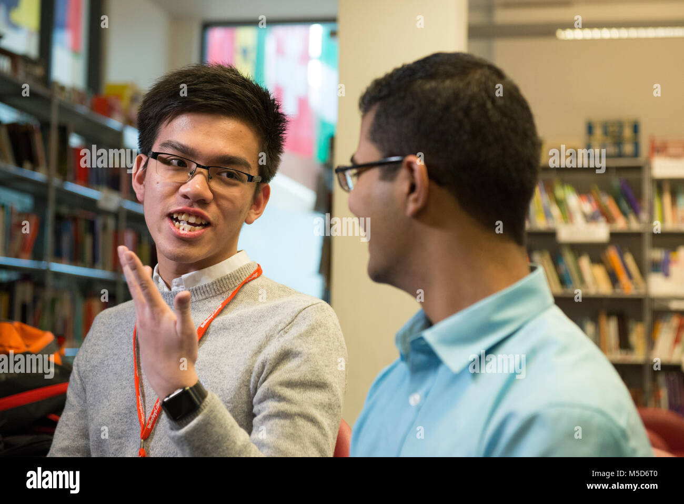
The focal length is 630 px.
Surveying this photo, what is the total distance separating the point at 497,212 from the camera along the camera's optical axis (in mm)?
838

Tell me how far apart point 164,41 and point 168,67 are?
0.24m

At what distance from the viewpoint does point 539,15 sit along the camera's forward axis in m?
5.84

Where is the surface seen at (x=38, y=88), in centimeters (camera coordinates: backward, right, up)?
(-390, -188, 102)

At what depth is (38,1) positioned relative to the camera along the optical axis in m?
4.89

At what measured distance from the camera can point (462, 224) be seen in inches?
32.9

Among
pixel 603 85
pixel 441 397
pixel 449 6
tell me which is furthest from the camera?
pixel 603 85

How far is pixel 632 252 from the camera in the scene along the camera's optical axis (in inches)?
199

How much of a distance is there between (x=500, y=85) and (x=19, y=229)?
3647 mm

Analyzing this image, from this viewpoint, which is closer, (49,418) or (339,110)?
(49,418)

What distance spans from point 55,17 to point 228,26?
185 cm

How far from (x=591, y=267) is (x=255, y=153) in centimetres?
399

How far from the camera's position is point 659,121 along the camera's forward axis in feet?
17.9

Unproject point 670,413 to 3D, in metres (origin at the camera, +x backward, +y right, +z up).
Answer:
(-2.14, 1.11, -0.55)

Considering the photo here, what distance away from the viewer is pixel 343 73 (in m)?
3.07

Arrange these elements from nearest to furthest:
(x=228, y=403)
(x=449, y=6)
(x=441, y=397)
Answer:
(x=441, y=397), (x=228, y=403), (x=449, y=6)

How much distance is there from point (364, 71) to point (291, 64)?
3.40 metres

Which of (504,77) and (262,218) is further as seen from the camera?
(262,218)

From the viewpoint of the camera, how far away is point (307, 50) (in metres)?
6.32

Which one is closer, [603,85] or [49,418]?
[49,418]

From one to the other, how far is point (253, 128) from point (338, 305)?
166 centimetres

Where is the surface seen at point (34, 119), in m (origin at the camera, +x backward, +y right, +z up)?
(-4.21, -2.05, 0.88)
